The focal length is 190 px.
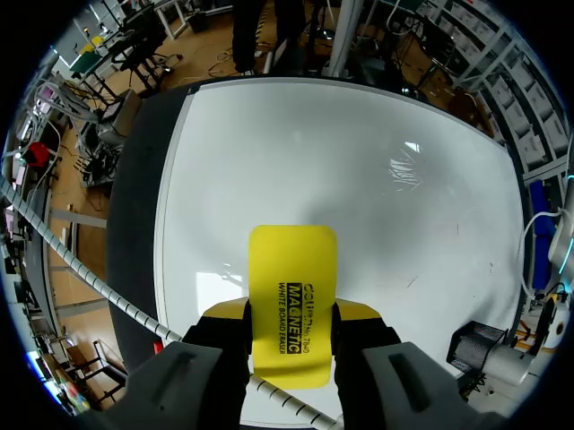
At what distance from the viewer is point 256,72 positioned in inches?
42.90

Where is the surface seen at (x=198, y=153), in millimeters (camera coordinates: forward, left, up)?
(225, 127, 90)

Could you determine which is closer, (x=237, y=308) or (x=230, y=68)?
(x=237, y=308)

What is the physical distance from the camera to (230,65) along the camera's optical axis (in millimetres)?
1165

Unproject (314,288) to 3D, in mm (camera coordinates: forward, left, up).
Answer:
(90, -11, -34)

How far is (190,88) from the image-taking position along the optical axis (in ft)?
0.808

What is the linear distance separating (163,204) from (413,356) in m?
0.286

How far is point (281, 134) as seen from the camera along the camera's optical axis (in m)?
0.229

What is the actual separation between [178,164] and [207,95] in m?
0.131

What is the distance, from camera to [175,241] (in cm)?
20.8

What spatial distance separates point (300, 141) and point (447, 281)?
0.991 ft

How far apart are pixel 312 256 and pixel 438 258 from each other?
9.27 inches

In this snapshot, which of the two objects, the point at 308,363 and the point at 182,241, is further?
the point at 182,241

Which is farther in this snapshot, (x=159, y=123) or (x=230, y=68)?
(x=230, y=68)

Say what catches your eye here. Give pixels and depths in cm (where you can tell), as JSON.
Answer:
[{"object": "eraser", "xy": [294, 300], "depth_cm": 8.9}, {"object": "holder", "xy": [479, 344]}]

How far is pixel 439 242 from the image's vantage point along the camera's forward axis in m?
0.213

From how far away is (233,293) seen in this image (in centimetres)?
20.2

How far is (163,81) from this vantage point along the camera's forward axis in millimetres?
1166
